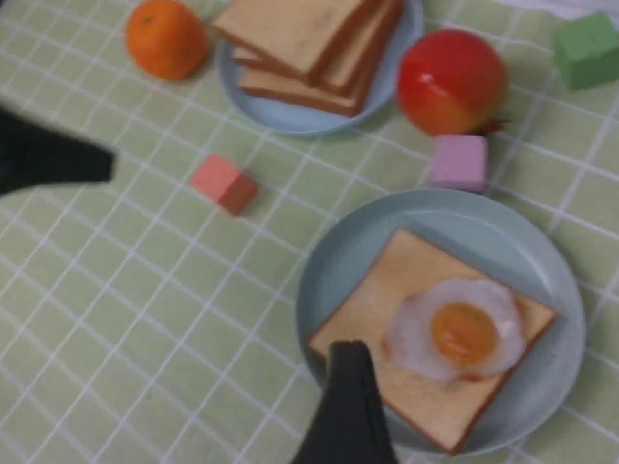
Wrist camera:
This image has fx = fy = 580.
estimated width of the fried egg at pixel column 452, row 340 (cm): 8.3
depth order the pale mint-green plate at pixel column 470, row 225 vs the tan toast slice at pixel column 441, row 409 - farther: pale mint-green plate
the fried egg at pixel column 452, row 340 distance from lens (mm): 365
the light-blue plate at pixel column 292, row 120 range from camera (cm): 51.6
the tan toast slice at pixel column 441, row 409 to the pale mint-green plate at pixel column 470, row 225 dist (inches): 5.4
